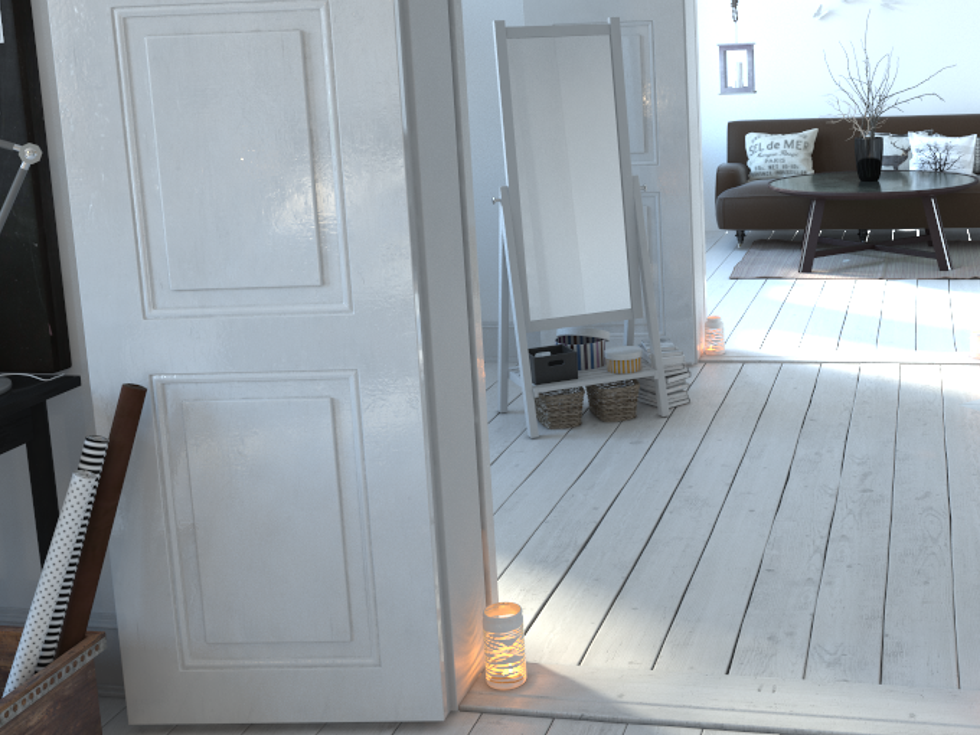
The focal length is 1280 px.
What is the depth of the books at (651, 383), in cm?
500.3
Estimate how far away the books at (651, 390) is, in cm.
500.0
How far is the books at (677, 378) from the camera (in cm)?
499.0
